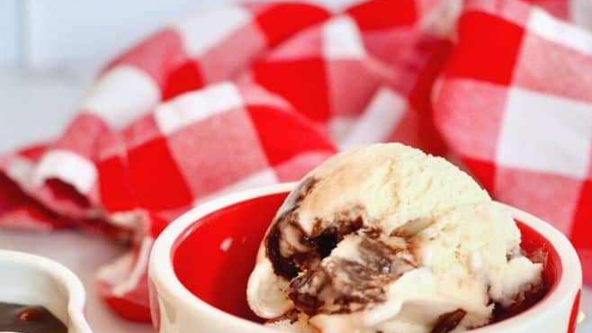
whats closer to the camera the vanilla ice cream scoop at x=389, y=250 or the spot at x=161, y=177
The vanilla ice cream scoop at x=389, y=250 sits closer.
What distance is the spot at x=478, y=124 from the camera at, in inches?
It's 27.1 inches away.
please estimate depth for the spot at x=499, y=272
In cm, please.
Roughly 51.3 centimetres.
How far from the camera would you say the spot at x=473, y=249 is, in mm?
Roughly 511 millimetres.
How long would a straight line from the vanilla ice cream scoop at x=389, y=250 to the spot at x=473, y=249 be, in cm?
Somewhere around 2.4 centimetres.
